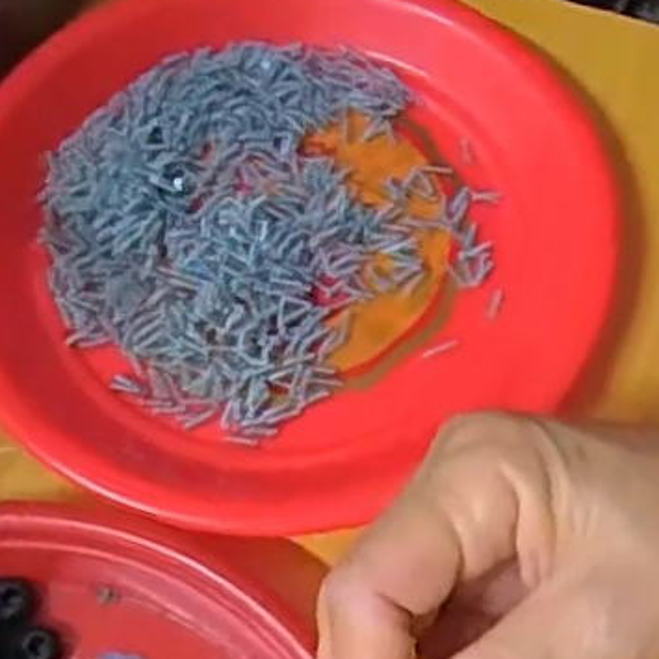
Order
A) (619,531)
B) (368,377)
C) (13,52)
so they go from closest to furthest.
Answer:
(619,531) → (368,377) → (13,52)

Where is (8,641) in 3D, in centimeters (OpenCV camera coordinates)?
(-9.5, 9.2, 31.0)

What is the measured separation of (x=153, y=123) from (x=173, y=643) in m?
0.193

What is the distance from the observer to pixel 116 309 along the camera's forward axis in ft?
1.211

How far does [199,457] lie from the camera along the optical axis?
0.342 m

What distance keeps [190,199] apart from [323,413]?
9.9 cm

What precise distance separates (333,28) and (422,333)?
13.6cm

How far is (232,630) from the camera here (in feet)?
1.041

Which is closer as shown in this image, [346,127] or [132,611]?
[132,611]

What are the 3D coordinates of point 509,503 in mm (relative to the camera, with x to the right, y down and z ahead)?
(38, 37, 224)

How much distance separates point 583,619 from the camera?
0.712ft

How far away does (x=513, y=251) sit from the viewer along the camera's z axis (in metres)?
0.377

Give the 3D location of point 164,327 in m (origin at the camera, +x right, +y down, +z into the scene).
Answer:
(-0.057, -0.001, 0.364)

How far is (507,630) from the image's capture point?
222 millimetres

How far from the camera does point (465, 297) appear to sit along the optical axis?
0.374 m

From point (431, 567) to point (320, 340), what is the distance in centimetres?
15.2

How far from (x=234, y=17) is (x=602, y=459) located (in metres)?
0.262

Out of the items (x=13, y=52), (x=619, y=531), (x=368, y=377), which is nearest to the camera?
(x=619, y=531)

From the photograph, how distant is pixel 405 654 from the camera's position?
8.59 inches

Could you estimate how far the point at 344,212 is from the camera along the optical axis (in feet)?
1.269

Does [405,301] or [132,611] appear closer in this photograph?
[132,611]

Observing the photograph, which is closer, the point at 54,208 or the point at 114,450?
the point at 114,450

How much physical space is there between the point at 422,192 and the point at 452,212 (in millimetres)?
14
